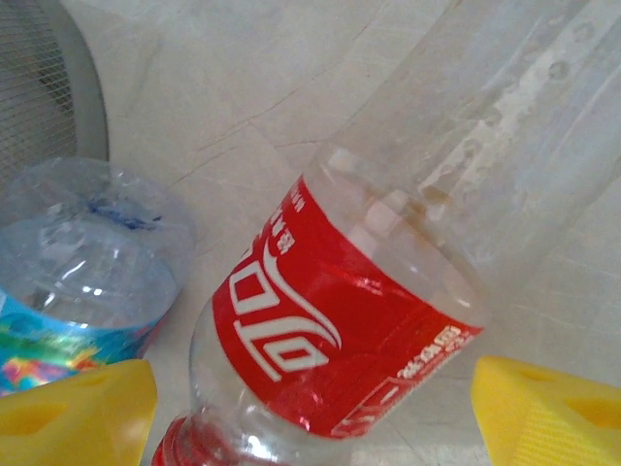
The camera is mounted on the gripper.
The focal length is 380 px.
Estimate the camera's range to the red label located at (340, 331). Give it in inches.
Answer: 3.2 inches
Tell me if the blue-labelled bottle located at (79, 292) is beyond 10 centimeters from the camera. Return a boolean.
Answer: true
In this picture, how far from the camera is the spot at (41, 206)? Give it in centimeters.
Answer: 13.8 centimeters
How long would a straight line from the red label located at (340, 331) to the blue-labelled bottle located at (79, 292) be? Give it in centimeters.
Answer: 9.4 centimeters
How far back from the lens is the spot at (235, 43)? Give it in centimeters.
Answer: 16.0 centimeters
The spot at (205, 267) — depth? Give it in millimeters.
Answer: 175 millimeters
